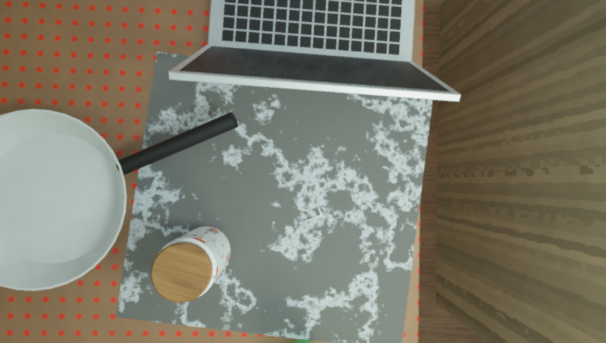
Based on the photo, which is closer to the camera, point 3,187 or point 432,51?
point 3,187

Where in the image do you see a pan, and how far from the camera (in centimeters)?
[67, 194], 54.1 centimeters

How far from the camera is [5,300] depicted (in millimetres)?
536

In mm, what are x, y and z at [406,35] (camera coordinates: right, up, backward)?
(155, 204, -566)

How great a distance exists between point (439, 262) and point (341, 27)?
36.07 inches

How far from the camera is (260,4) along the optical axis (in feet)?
1.820

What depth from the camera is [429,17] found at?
126.9 cm

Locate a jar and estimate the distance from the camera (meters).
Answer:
[190, 264], 0.413 meters

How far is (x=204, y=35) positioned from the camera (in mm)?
562

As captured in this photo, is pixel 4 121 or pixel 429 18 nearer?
pixel 4 121

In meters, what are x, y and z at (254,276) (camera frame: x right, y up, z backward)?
(-0.071, -0.154, -0.554)

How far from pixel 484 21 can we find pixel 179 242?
0.955 meters

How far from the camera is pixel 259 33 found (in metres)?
0.554

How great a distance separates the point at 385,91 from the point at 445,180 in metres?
0.882

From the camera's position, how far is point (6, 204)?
0.536 m

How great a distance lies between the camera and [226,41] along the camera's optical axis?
0.551m

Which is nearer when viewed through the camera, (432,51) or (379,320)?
(379,320)

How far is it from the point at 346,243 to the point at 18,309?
480mm

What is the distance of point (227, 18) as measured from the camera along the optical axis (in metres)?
0.552
